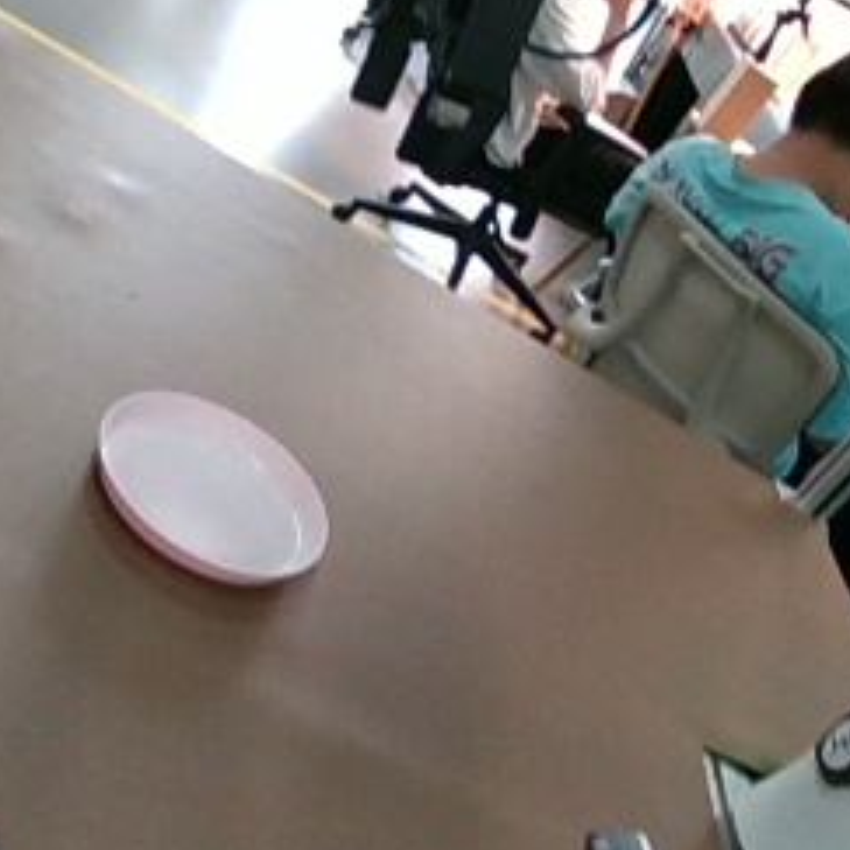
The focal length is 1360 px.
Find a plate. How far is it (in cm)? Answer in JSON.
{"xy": [201, 477], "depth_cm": 101.7}
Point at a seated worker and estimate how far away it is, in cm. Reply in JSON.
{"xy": [781, 204], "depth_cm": 211.6}
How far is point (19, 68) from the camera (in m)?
1.444
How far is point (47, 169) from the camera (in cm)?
129.8
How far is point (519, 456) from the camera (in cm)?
136.5
